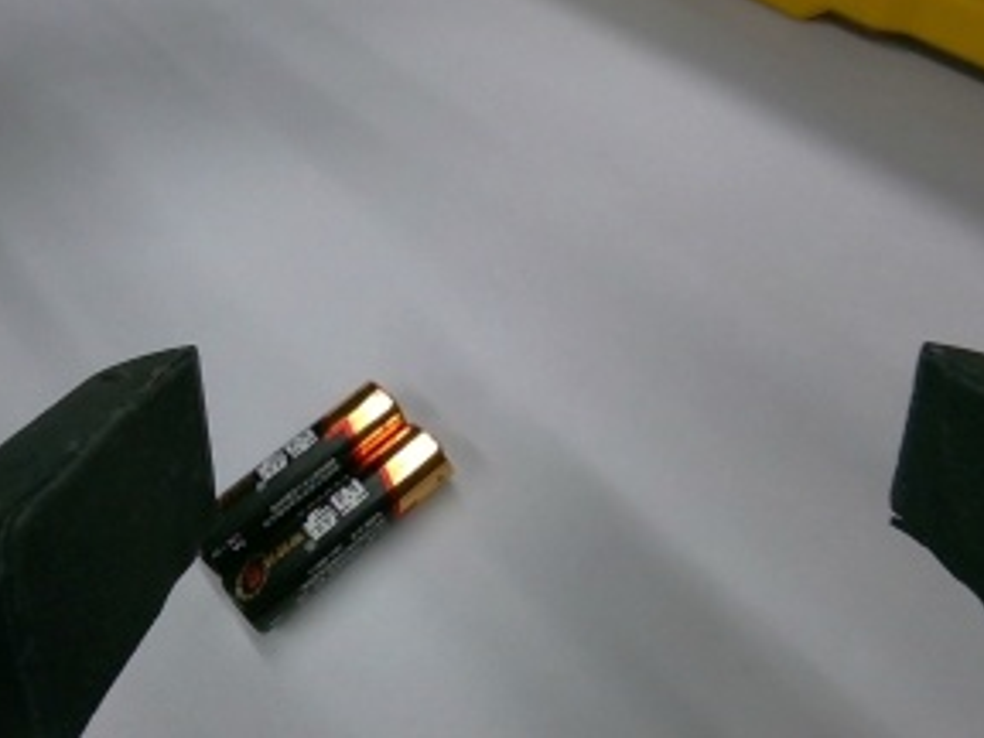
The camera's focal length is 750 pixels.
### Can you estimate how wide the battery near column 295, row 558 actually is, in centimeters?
1.4 cm.

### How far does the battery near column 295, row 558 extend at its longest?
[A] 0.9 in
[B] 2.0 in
B

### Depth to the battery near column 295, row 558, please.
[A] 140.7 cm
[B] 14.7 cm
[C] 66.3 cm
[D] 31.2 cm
B

